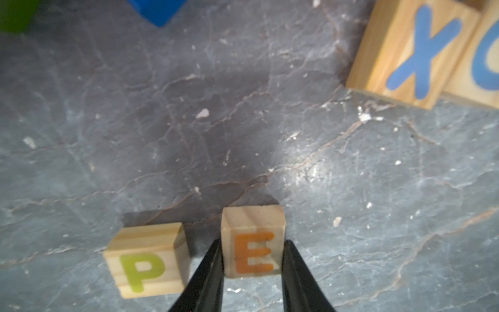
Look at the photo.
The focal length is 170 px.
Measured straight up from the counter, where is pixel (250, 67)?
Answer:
0 mm
